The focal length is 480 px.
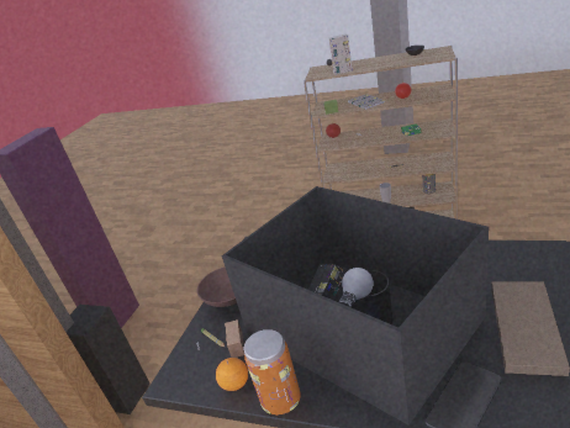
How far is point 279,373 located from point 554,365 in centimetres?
47.1

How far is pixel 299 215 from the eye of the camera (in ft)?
3.552

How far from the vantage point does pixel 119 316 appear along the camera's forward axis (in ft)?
8.528

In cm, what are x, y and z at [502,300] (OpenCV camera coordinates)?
(44.0, 17.5, 96.3)

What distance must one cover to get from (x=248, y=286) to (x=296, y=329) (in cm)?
12.7

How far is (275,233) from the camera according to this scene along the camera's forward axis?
103.8 cm

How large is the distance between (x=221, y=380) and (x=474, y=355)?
0.478m

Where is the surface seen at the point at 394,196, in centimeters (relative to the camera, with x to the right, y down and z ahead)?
(64.4, -10.1, 284.2)

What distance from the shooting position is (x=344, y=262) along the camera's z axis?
1.175 m

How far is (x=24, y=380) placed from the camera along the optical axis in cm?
175.1

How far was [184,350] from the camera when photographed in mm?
1050

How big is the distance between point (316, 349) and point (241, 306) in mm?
203

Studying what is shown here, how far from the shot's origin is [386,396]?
794 mm

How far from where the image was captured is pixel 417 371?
0.766 m

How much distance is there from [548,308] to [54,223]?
2.032 m

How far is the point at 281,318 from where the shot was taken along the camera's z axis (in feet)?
2.971

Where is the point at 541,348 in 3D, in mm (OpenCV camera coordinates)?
(457, 240, 846)

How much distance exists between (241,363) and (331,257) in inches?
15.36
